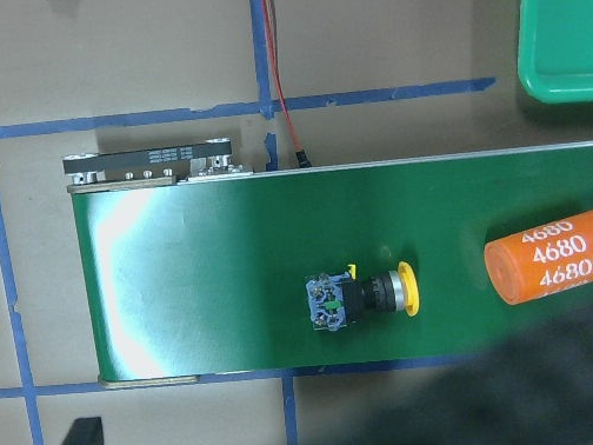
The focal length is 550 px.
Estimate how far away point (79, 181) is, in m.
0.398
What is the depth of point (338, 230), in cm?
39.6
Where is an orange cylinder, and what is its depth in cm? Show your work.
Location: (544, 260)
Endpoints: (537, 227), (556, 290)
Apparent span = √((556 - 537)² + (290 - 227)²) = 66 px
Actual span ≈ 4.4 cm
Depth = focal length × actual span / apparent span = 550 × 4.4 / 66 = 36.7 cm
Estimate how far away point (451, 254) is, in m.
0.398
